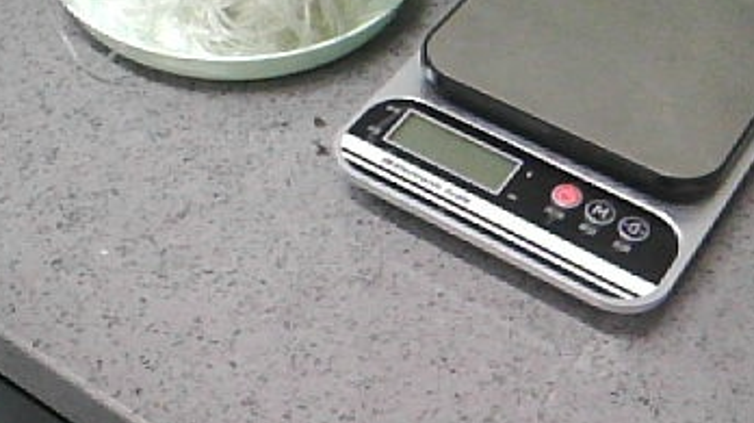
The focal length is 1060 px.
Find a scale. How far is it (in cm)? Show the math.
Position in the image: (581, 120)
Edges: (456, 8), (735, 188)
Span in pixels = √((735 - 456)² + (188 - 8)²) = 332 px
True span ≈ 14.0 cm
Depth = focal length × true span / span in pixels = 1060 × 14.0 / 332 = 44.7 cm
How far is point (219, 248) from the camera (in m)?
0.424
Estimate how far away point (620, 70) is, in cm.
44.2
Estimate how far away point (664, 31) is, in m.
0.458
